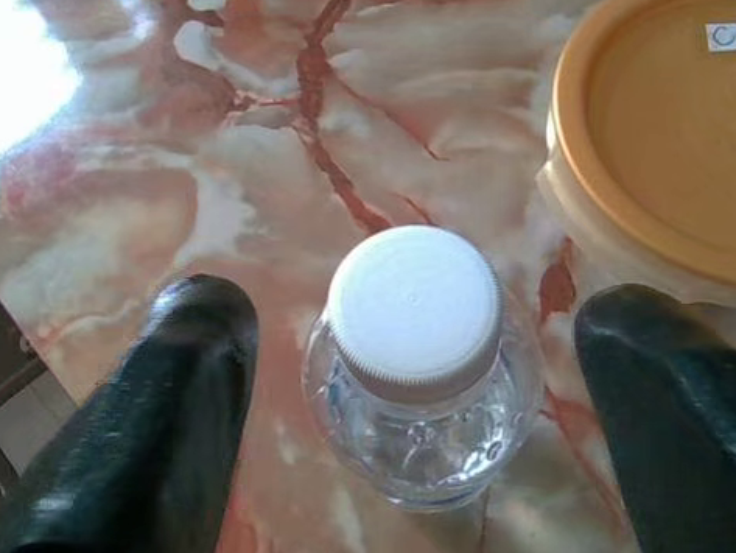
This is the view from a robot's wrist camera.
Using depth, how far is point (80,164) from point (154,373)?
Looks like 249mm.
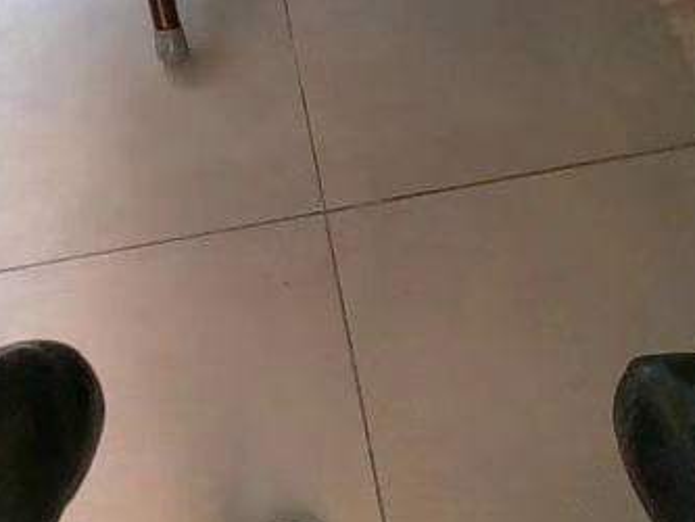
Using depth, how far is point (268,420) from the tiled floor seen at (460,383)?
Looks like 151mm.
